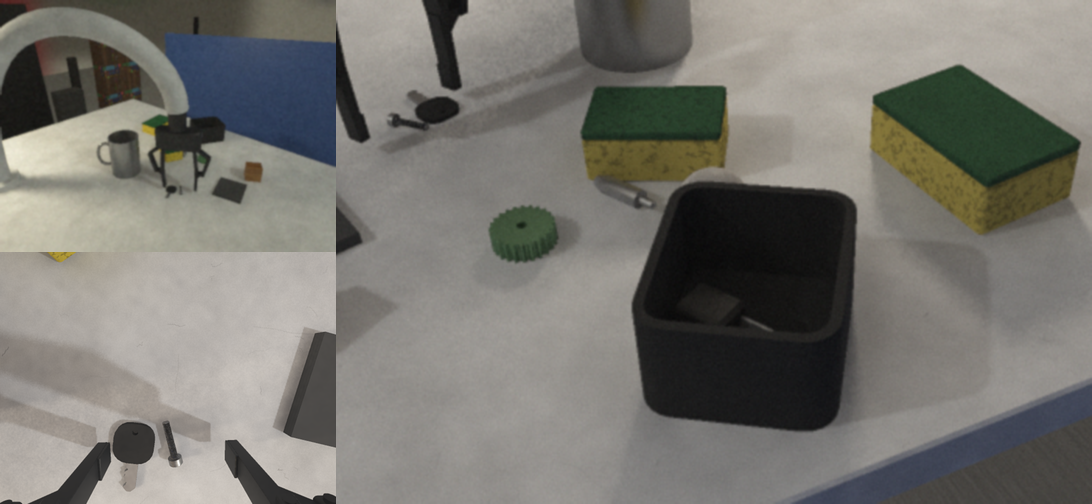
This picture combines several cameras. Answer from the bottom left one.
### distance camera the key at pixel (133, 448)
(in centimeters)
The camera is 12.8 cm from the key at pixel (133, 448).

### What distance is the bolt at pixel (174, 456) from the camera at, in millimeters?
Roughly 126 mm from the viewpoint.

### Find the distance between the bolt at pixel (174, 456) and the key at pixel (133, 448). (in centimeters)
I'd say 2.8 cm.

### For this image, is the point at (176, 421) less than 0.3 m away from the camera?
yes

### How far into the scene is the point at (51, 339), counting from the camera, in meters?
I'd say 0.122 m.

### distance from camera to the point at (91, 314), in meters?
I'd say 0.121 m.

